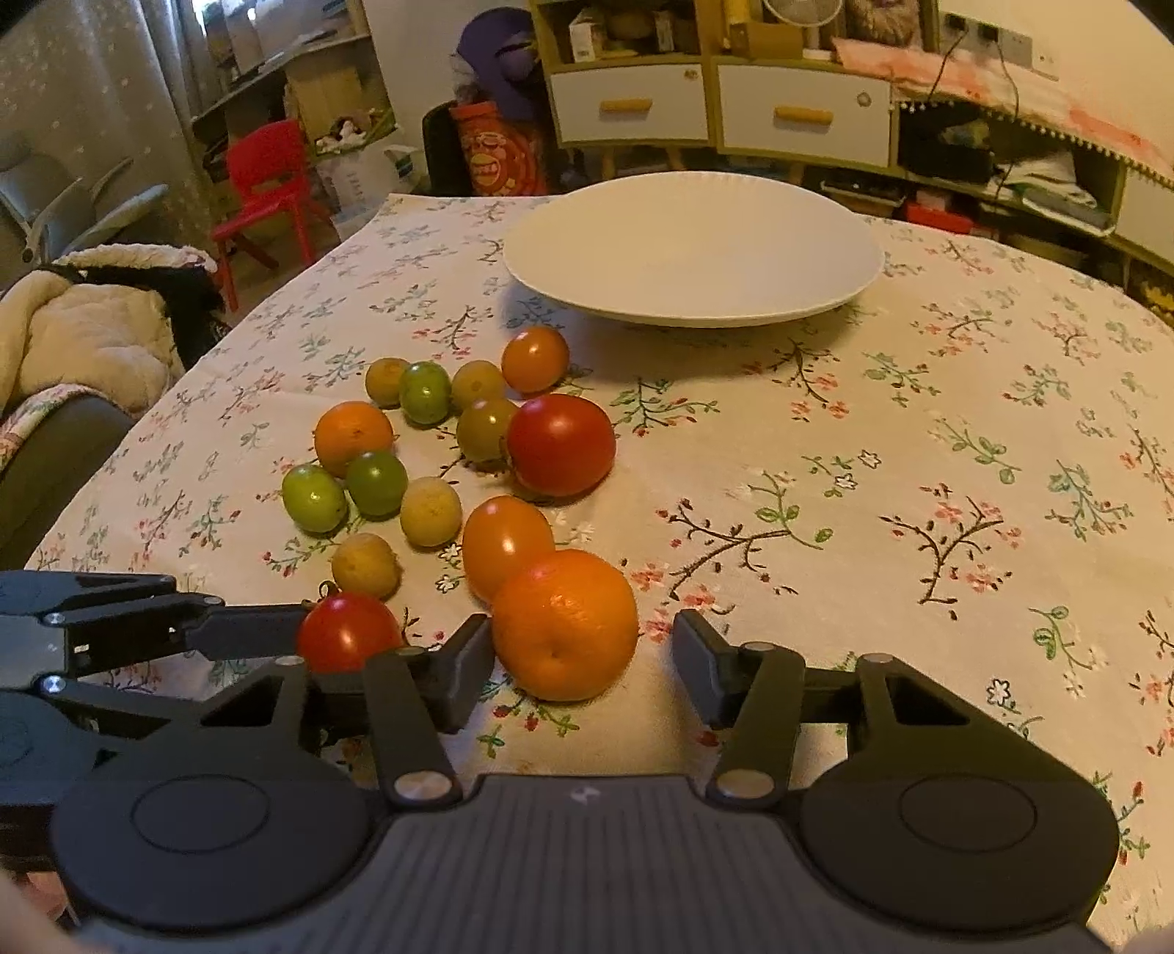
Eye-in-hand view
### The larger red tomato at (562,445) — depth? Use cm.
19.2 cm

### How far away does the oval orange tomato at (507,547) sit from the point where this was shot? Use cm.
17.0 cm

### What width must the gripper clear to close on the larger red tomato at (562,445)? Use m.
0.040 m

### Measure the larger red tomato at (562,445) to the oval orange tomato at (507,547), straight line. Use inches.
1.7 in

